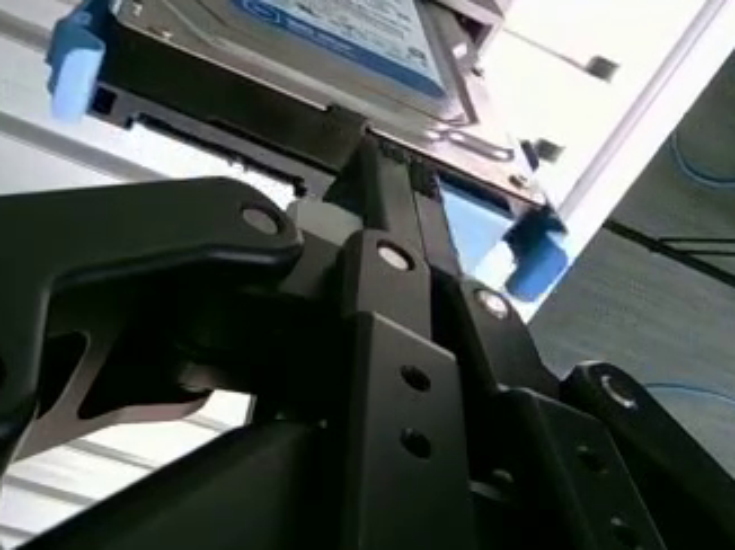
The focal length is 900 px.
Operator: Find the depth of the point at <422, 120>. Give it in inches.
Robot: 7.9 inches, roughly.
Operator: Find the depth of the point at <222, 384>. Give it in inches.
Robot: The point at <222, 384> sits about 4.3 inches away.
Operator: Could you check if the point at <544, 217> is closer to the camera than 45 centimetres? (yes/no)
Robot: Yes.
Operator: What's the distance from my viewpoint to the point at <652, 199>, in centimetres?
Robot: That's 138.8 centimetres.
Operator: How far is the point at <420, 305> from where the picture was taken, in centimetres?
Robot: It's about 11.2 centimetres away.
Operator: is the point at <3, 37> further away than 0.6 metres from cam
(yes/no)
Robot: No.
